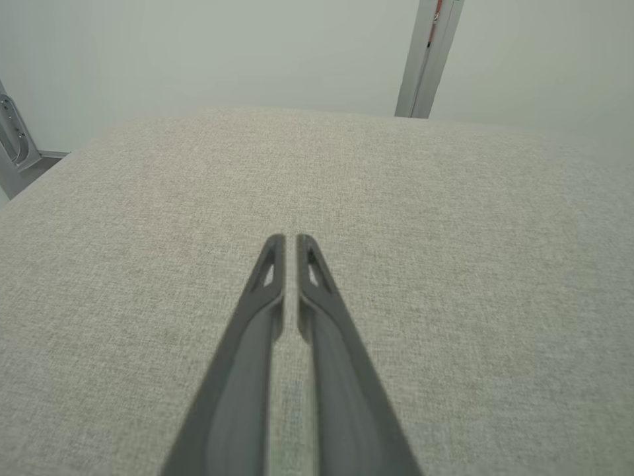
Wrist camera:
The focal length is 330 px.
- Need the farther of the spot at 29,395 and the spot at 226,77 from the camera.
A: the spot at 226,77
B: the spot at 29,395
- A: the spot at 226,77
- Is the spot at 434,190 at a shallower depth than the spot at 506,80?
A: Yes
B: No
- A: Yes
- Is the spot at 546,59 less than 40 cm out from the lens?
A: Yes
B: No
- B: No
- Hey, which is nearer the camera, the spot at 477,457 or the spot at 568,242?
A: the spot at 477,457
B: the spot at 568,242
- A: the spot at 477,457
